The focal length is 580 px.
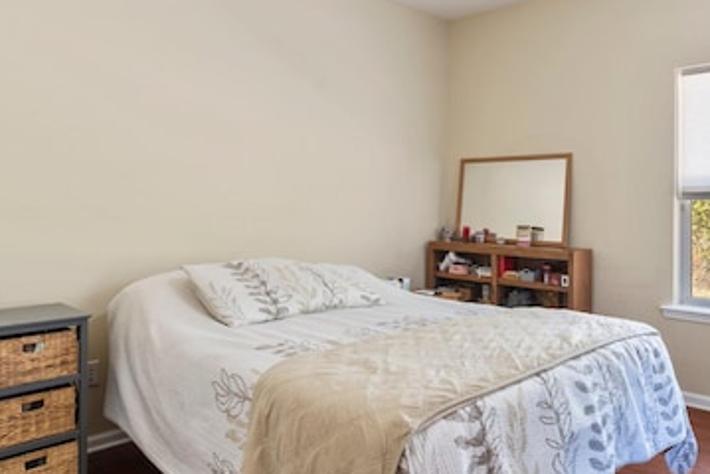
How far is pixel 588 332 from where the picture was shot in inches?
87.8

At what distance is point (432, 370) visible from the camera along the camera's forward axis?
5.96 ft

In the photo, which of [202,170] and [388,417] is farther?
[202,170]

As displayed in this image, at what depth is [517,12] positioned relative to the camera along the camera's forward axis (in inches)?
166

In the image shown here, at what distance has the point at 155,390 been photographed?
2.42 metres

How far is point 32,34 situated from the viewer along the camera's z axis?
8.87 feet

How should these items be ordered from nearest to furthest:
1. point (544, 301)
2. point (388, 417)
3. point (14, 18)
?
point (388, 417) → point (14, 18) → point (544, 301)

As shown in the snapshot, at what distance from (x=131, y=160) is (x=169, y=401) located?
4.36 ft

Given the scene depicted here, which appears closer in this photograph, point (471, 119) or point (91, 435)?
point (91, 435)

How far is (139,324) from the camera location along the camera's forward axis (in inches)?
103

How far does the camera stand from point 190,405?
2193 mm

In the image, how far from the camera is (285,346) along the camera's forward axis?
89.3 inches

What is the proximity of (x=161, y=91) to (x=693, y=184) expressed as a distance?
3155mm

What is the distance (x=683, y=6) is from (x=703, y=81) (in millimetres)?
481

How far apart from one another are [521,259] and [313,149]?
5.58 feet

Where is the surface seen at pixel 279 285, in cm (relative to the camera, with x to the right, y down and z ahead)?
(-37, 24, 294)

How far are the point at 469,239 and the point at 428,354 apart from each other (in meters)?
2.51

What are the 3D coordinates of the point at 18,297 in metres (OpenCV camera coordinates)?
(-1.51, 0.27, 2.71)

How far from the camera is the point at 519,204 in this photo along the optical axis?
4194 mm

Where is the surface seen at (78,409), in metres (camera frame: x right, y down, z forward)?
(-1.12, 0.70, 2.45)

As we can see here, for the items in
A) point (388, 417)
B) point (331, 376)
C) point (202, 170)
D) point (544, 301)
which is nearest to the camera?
point (388, 417)

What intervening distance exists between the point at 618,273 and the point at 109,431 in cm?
315

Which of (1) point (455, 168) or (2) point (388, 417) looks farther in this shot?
(1) point (455, 168)
